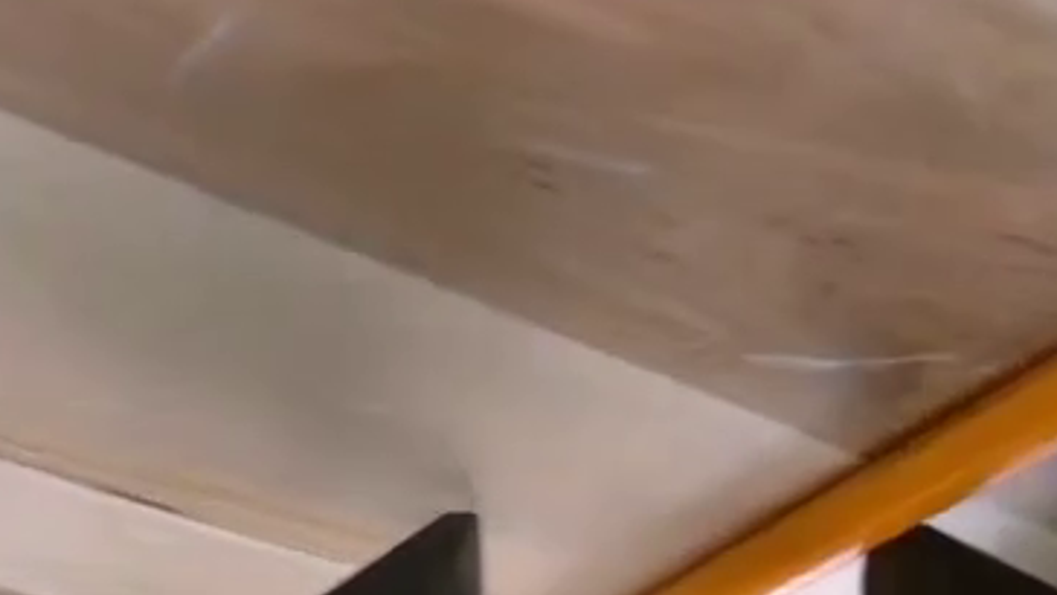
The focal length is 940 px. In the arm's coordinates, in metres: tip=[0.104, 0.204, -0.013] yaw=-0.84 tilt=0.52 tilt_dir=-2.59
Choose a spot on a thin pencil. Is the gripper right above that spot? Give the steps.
Thin pencil: pixel (869, 518)
Spot straight below the gripper: (686, 513)
Gap right in the picture ≈ 0.019 m
Gap up in the picture ≈ 0.007 m
Picture right, in the arm's axes = (cos(yaw), sin(yaw)) = (cos(-0.84), sin(-0.84)) = (0.667, -0.745)
Picture up, in the arm's axes = (-sin(yaw), cos(yaw)) = (0.745, 0.667)
Move = gap right × picture right + gap up × picture up = 0.019 × (0.667, -0.745) + 0.007 × (0.745, 0.667) = (0.018, -0.009) m
Goal = tip + move = (0.104, 0.204) + (0.018, -0.009) = (0.122, 0.195) m
Distance to move = √(0.018² + (-0.009)²) = 0.02012 m
Lined up (within 0.02 m)? 0.02012 ≥ 0.02, so no
